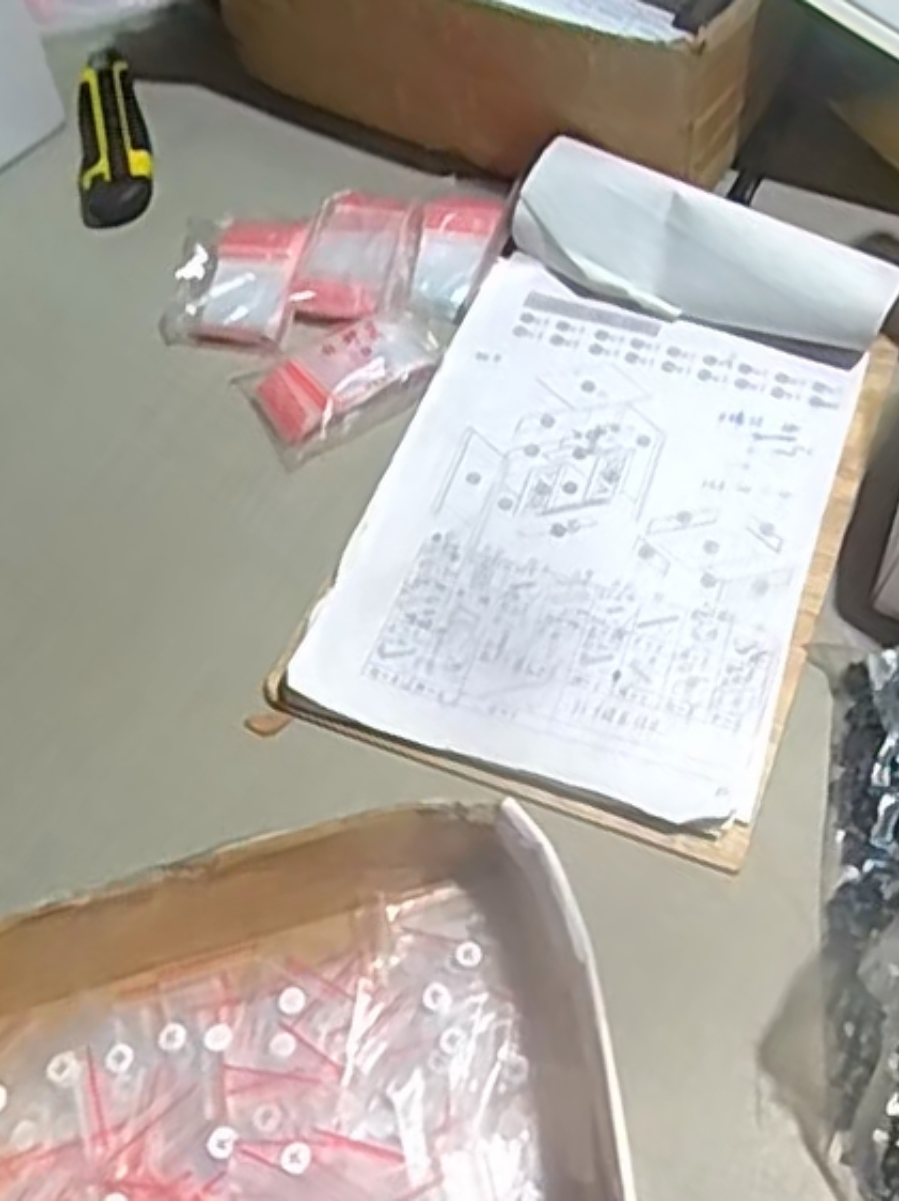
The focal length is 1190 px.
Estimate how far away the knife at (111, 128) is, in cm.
70.3
